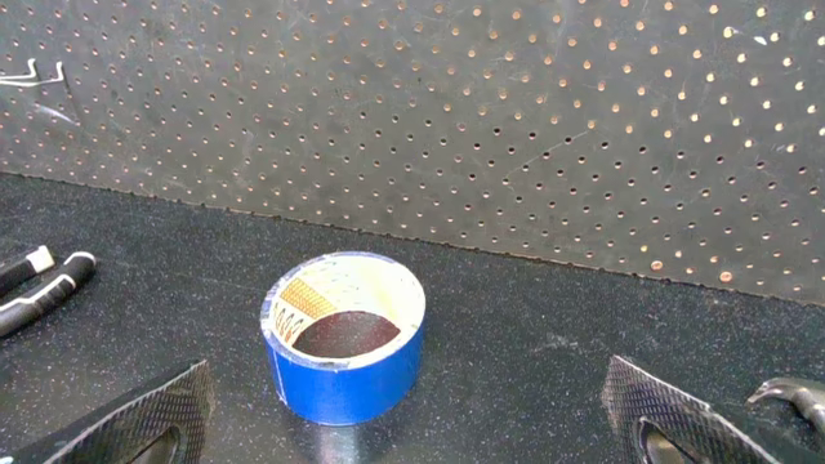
**Question:** Would the tape roll make it through a 50 mm-wide passage? True or false?
**Answer:** False

**Question:** distance from camera to the tape roll?
**Answer:** About 283 mm

